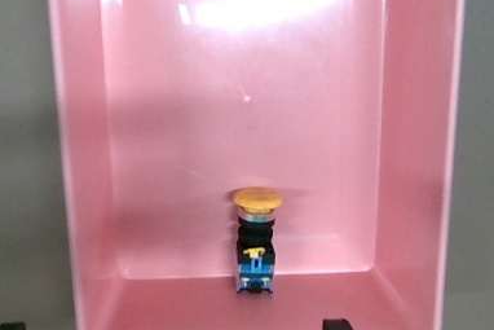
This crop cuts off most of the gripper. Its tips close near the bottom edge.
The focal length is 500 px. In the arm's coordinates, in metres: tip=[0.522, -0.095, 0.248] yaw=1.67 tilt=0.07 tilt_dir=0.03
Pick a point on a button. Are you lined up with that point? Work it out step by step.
Button: at (256, 242)
Spot straight below the gripper: (193, 161)
Error right in the image ≈ 0.048 m
Error up in the image ≈ -0.058 m
Image right, in the arm's axes = (cos(yaw), sin(yaw)) = (cos(1.67), sin(1.67)) = (-0.099, 0.995)
Image up, in the arm's axes = (-sin(yaw), cos(yaw)) = (-0.995, -0.099)
Move = error right × image right + error up × image up = 0.048 × (-0.099, 0.995) + (-0.058) × (-0.995, -0.099) = (0.053, 0.054) m
Target = tip + move = (0.522, -0.095) + (0.053, 0.054) = (0.575, -0.041) m
Length of the move = √(0.053² + 0.054²) = 0.076 m
Lined up (within 0.02 m)? 0.076 ≥ 0.02, so no
